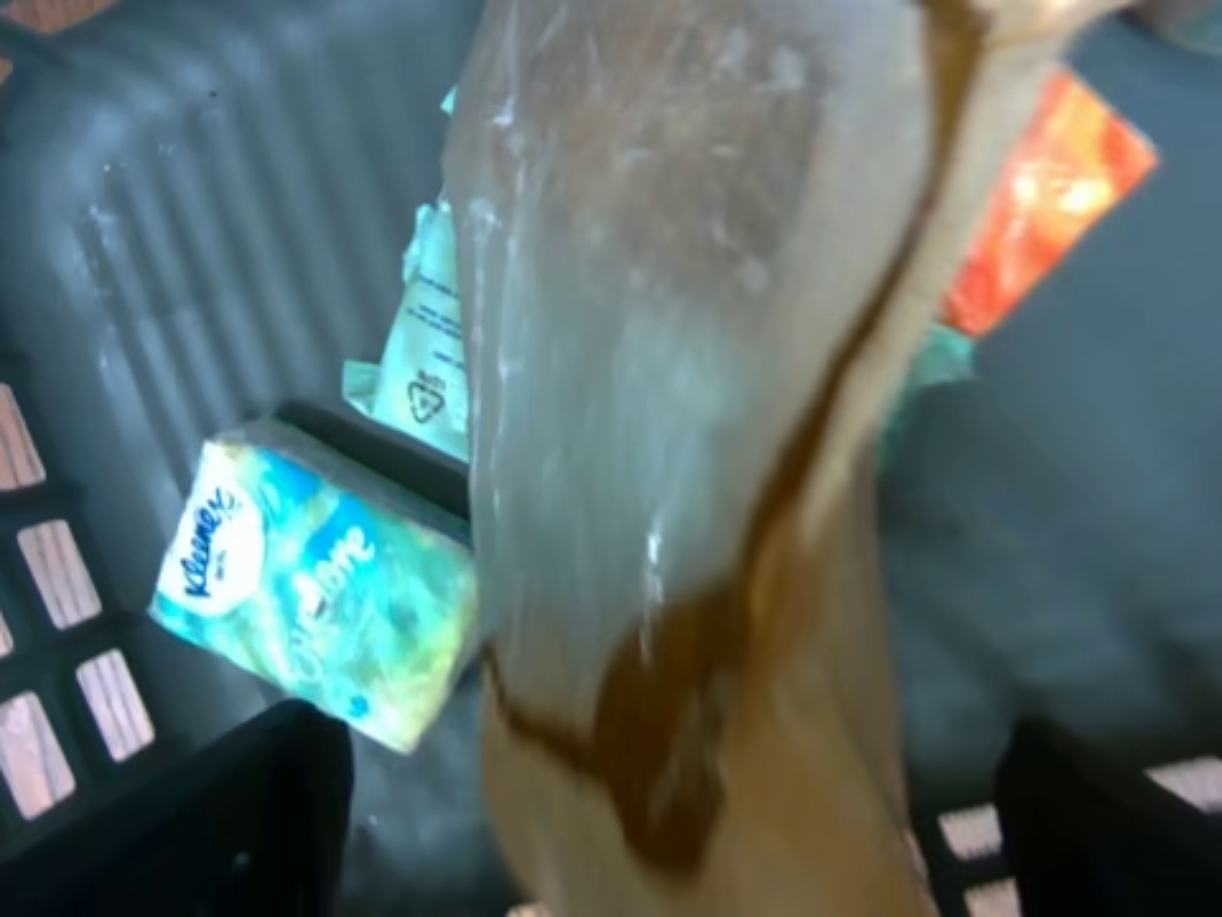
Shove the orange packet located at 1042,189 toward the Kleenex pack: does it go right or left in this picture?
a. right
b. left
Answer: b
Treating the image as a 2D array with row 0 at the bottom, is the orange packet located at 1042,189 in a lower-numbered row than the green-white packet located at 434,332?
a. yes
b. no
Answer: b
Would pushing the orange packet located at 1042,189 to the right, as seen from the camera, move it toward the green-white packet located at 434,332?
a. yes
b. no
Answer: b
